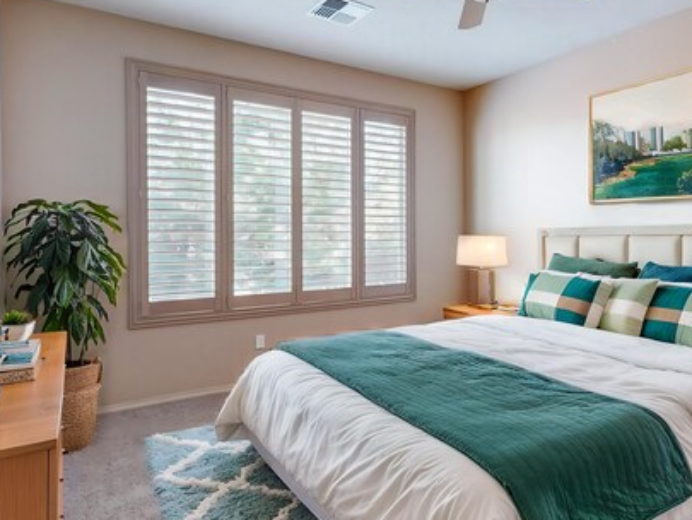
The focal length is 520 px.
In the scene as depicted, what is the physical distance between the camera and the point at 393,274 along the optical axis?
504cm

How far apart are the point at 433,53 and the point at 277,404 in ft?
10.3

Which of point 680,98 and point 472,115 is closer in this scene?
point 680,98

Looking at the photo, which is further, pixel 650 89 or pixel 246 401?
pixel 650 89

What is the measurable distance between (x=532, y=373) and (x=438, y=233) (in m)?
3.13

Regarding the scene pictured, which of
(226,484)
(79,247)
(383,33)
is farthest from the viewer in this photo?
(383,33)

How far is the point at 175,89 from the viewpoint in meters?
3.91

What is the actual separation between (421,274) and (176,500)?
10.5 ft

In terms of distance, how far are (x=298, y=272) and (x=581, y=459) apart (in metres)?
3.18

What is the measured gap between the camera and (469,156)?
17.3ft

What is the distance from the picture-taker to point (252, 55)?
164 inches

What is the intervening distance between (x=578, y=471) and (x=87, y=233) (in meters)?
2.93

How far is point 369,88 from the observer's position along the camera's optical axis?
4.76m

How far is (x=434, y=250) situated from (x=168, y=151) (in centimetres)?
268

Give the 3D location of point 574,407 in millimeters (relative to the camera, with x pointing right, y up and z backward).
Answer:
(823, -526, -1817)

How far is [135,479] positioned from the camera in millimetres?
2843

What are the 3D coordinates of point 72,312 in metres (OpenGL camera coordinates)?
(-1.60, -0.30, -3.25)

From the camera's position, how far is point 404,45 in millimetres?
4047

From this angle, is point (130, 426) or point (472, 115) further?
point (472, 115)

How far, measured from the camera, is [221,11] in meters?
3.54

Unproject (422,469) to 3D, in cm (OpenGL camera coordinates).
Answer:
(24, -63, -158)

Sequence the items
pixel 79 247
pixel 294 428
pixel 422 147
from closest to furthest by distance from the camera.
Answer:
pixel 294 428
pixel 79 247
pixel 422 147

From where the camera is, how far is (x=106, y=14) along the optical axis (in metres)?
3.68
